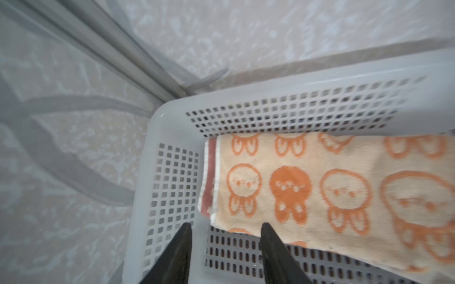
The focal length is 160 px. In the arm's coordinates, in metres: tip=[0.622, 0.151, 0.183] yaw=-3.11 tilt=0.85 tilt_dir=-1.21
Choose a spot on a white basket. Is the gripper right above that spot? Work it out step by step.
White basket: pixel (172, 123)
Going straight down, the gripper lands at: (259, 214)
Offset right in the image ≈ -0.107 m
Offset up in the image ≈ 0.115 m
Image right, in the arm's axes = (cos(yaw), sin(yaw)) = (cos(-3.11), sin(-3.11)) = (-1.000, -0.032)
Image up, in the arm's axes = (-sin(yaw), cos(yaw)) = (0.032, -1.000)
Move = offset right × image right + offset up × image up = -0.107 × (-1.000, -0.032) + 0.115 × (0.032, -1.000) = (0.111, -0.112) m
Goal = tip + move = (0.622, 0.151) + (0.111, -0.112) = (0.733, 0.039) m
Length of the move = √(0.111² + (-0.112)²) = 0.158 m
Lined up (within 0.02 m)? 0.158 ≥ 0.02, so no
